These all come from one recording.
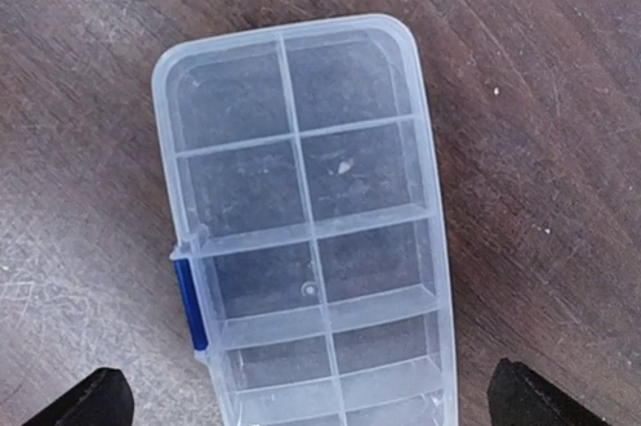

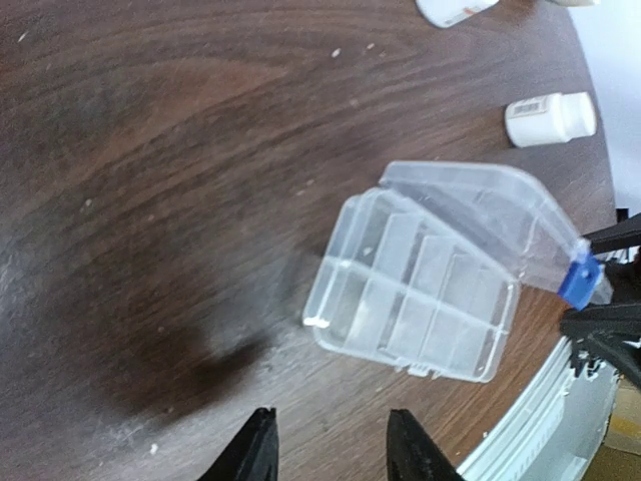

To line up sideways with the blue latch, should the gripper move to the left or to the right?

right

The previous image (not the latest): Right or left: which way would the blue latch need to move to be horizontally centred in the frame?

right

